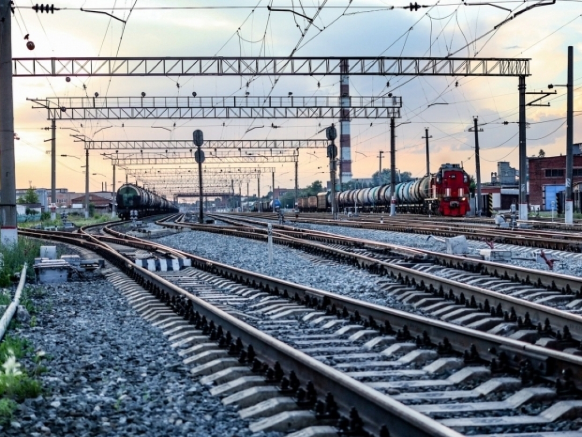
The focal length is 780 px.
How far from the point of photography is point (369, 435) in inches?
179

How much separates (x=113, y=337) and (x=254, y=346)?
2.25 meters

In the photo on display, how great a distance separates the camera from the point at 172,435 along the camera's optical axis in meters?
4.88

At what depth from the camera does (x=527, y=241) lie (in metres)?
19.7

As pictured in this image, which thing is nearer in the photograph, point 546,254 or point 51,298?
point 51,298

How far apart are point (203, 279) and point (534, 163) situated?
6791 cm

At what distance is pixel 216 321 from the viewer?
8.28 meters

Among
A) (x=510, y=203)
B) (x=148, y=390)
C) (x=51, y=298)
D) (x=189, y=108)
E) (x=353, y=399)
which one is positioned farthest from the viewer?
(x=510, y=203)

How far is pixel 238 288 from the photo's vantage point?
12388 mm

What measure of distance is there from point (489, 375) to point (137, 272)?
9.62 metres

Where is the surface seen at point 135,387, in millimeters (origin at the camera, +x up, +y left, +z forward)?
(-1319, 1219, 6112)

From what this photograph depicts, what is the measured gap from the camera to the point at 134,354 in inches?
292

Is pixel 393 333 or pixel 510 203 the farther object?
pixel 510 203

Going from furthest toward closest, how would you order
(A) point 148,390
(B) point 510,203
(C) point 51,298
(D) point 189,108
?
(B) point 510,203 > (D) point 189,108 > (C) point 51,298 > (A) point 148,390

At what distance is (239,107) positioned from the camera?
4483 centimetres

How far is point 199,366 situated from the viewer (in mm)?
6699

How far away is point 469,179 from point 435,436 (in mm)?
43288

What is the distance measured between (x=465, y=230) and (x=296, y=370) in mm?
19569

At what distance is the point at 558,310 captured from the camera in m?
7.65

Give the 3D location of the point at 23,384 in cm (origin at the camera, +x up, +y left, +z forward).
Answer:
(-124, 201, 589)

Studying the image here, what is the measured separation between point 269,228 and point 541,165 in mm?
64598

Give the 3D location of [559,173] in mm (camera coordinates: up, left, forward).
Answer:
(4455, -26436, 76439)

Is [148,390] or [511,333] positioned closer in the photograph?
[148,390]
